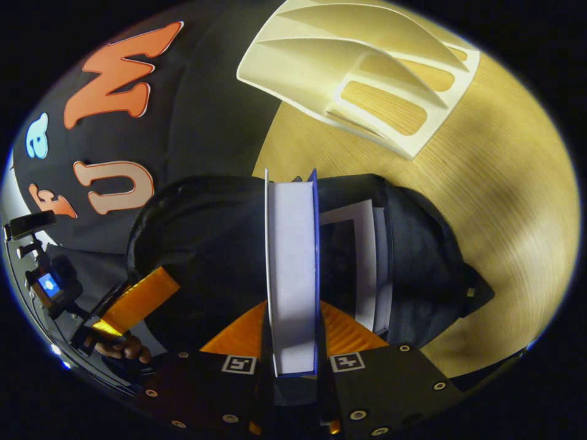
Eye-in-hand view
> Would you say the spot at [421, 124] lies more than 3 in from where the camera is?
yes
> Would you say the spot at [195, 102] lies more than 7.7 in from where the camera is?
yes
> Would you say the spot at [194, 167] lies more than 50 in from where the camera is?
no
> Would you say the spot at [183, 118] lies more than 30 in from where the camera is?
no
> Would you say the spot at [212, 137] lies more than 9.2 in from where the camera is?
yes
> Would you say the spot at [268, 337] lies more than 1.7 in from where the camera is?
yes
